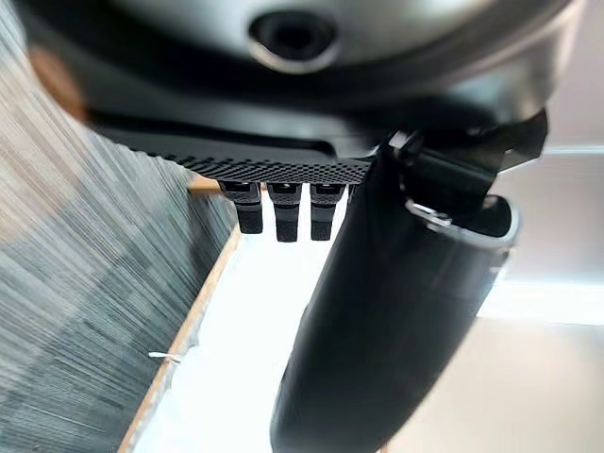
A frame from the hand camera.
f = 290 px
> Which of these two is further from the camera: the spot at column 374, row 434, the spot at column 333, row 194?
The spot at column 333, row 194
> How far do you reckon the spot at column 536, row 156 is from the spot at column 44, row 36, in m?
0.104 m
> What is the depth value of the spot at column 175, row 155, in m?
0.073 m
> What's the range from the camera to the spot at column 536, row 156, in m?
0.064 m
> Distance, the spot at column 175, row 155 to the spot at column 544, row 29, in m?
0.079 m
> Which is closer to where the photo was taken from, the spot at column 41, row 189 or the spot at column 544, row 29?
The spot at column 544, row 29
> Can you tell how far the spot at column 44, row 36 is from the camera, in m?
0.054 m
